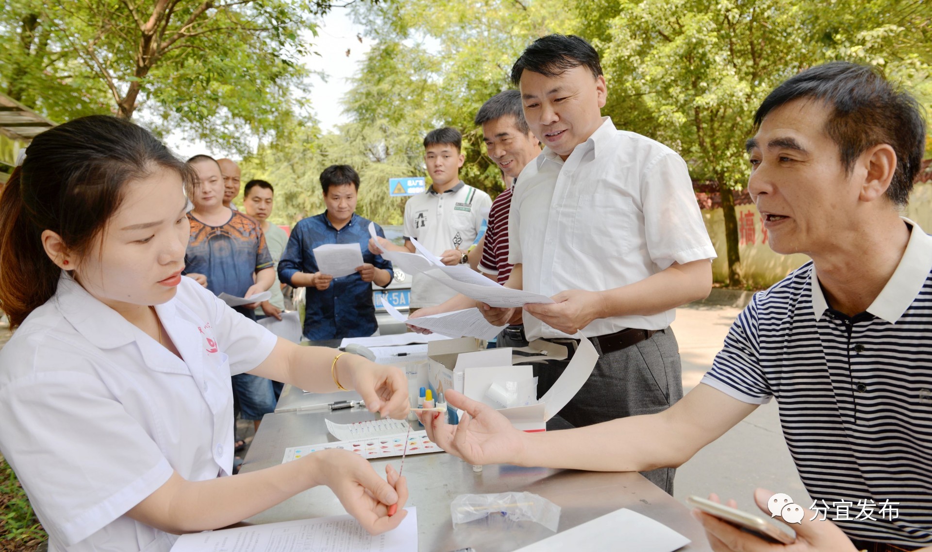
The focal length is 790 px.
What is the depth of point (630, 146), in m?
1.586
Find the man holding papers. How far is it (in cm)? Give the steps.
Position in the image: (600, 240)
Edge pixels: (559, 34), (649, 478)
Span in the image = √((649 − 559)² + (478 − 34)²) = 453 px
Actual span ≈ 89.7 cm
Distance = focal length × actual span / span in the image = 790 × 89.7 / 453 = 156.4 cm
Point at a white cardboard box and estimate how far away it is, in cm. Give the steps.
Position in the image: (503, 358)
Edge pixels: (429, 364), (583, 382)
Span in the image = √((583 − 429)² + (382 − 364)²) = 155 px
Actual span ≈ 27.8 cm
Distance = focal length × actual span / span in the image = 790 × 27.8 / 155 = 141.7 cm
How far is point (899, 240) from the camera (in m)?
1.146
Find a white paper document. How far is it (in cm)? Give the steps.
Position in the image: (371, 447)
Edge pixels: (285, 452), (442, 448)
Span in the image = √((442 − 285)² + (452 − 448)²) = 157 px
Actual span ≈ 27.4 cm
Distance = focal length × actual span / span in the image = 790 × 27.4 / 157 = 137.9 cm
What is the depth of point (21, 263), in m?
1.124
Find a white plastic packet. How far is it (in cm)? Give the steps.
Position in the image: (506, 508)
Edge pixels: (450, 506), (559, 511)
Span in the image = √((559 − 450)² + (511 − 506)²) = 109 px
Actual span ≈ 15.3 cm
Distance = focal length × actual span / span in the image = 790 × 15.3 / 109 = 110.9 cm
